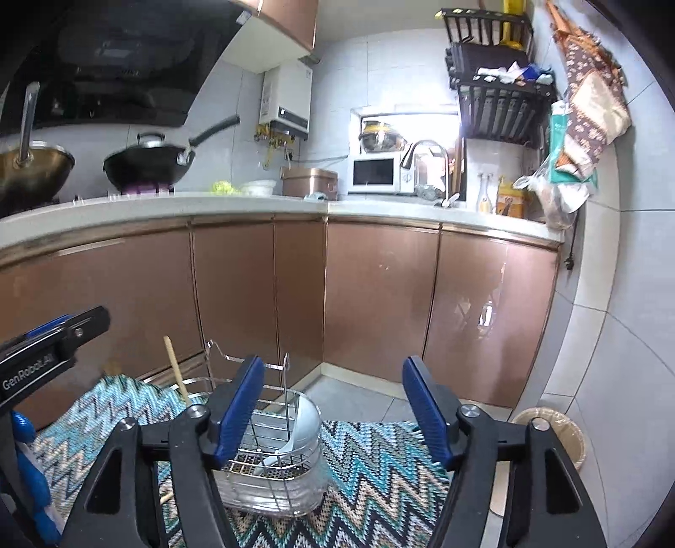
Not the pixel distance, the real one: how far is the point at (147, 179) from the point at (156, 173)?
[A] 164 mm [B] 356 mm [C] 35 mm [D] 76 mm
[C]
Not the pixel distance, the real one: how far is the point at (435, 364) from the point at (506, 256)?
[A] 964 mm [B] 1902 mm [C] 3753 mm [D] 489 mm
[D]
Not the pixel distance, the real one: how far is the point at (360, 481) from the point at (169, 481)?
[A] 233 mm [B] 106 mm
[A]
